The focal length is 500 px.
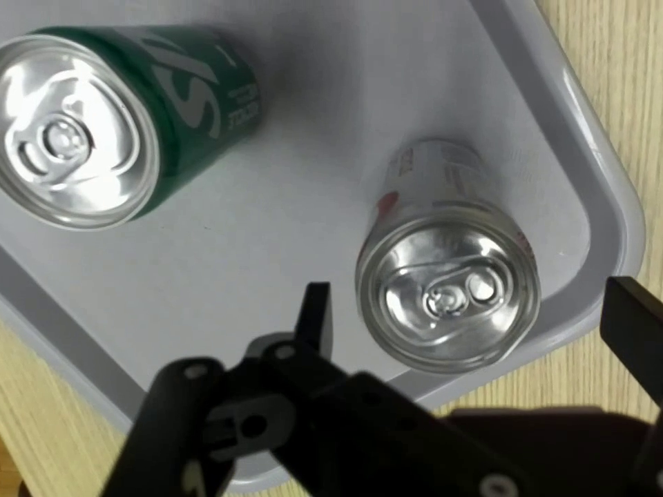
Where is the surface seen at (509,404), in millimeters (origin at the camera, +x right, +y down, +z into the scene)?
(104, 91, 289)

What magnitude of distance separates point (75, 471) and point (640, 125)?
0.395 meters

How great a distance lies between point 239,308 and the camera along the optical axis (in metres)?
0.284

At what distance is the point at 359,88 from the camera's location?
0.229 metres

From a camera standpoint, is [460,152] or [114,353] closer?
[460,152]

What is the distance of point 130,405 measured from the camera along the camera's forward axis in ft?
1.009

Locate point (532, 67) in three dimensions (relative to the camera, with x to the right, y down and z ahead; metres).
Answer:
(0.085, -0.076, 0.205)

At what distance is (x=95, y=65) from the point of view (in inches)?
5.33

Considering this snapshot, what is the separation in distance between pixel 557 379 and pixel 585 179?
0.392 ft

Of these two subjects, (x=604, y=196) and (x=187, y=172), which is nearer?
(x=187, y=172)

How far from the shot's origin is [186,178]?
0.548 ft

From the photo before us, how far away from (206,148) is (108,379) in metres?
0.191

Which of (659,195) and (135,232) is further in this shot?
(135,232)

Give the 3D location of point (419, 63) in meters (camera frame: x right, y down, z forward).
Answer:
(0.039, -0.083, 0.221)

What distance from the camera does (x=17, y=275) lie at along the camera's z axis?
0.288 meters

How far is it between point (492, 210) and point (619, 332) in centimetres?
5.1

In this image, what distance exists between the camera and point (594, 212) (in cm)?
23.2

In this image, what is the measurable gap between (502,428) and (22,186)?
144mm

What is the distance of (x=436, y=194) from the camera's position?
152mm

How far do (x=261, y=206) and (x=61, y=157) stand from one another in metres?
0.117

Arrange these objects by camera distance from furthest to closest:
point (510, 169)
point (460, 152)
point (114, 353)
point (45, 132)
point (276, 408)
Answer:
point (114, 353)
point (510, 169)
point (460, 152)
point (45, 132)
point (276, 408)

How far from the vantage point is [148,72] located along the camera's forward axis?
145 mm

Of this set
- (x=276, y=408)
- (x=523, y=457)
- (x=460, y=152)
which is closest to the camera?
(x=523, y=457)
